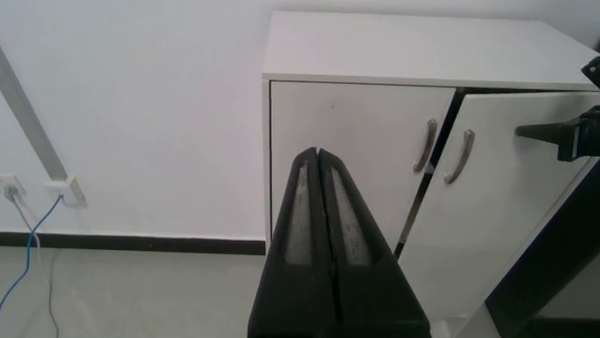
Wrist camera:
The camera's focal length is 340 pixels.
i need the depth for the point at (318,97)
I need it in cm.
The camera is separated from the point at (318,97) by 47.5 centimetres.
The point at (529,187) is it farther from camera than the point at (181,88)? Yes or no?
No.
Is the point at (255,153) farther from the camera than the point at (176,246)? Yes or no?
No.
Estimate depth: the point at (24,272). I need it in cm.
The point at (24,272) sits 108.3 centimetres from the camera.
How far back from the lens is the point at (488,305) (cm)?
The distance from the camera to the point at (488,305) is 106.6 centimetres.
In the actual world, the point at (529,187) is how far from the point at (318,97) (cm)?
distance from the point at (529,187) to the point at (318,97) is roughly 41.3 centimetres
